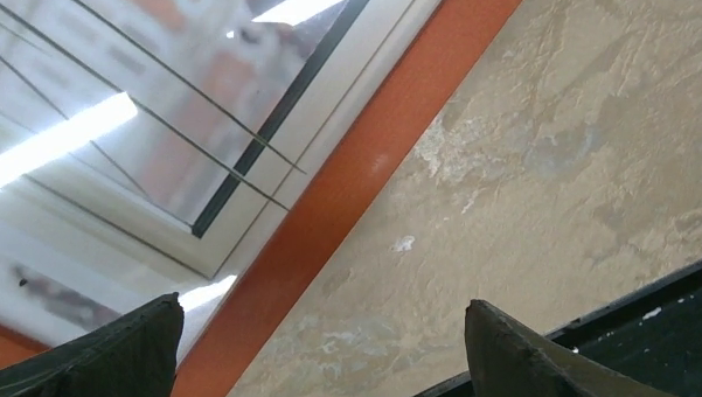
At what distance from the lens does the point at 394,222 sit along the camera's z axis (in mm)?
198

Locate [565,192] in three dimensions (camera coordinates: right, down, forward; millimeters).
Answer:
(89, -3, 208)

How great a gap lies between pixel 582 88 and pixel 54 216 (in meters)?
0.201

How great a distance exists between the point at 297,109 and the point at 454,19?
6.2cm

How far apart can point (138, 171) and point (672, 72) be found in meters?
0.209

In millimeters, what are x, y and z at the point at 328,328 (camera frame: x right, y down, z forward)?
(-9, 54, 205)

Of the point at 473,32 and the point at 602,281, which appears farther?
the point at 602,281

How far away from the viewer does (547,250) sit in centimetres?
21.4

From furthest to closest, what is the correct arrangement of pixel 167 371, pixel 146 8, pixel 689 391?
pixel 689 391, pixel 146 8, pixel 167 371

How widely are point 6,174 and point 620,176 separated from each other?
0.765 ft

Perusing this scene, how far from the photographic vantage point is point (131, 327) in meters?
0.111

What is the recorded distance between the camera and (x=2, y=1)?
154 millimetres

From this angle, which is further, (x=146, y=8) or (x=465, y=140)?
(x=465, y=140)

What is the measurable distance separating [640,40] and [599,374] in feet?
0.517

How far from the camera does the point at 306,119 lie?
0.177 metres

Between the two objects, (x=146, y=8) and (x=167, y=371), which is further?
(x=146, y=8)

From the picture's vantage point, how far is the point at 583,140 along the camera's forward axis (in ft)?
0.668

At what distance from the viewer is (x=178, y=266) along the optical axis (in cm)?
18.6

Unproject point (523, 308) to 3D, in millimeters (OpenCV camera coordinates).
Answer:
(77, 49, 220)

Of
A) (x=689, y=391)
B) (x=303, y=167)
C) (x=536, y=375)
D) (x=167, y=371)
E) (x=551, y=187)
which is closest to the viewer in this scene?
(x=536, y=375)

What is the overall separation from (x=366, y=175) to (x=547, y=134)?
76mm

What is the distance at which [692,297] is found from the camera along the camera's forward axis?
241 millimetres

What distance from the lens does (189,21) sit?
16.4 centimetres
